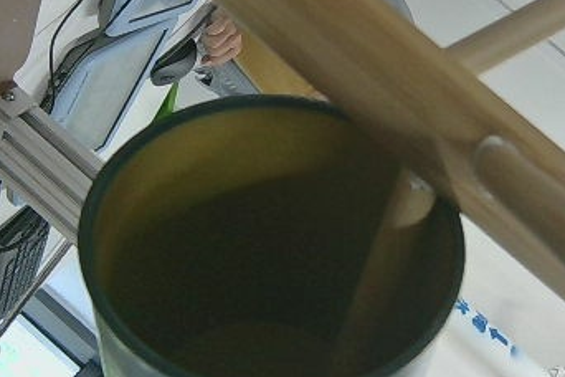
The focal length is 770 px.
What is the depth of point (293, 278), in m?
0.22
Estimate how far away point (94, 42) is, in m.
0.93
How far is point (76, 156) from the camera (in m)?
0.56
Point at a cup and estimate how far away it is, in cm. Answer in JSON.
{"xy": [228, 224], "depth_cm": 20.7}
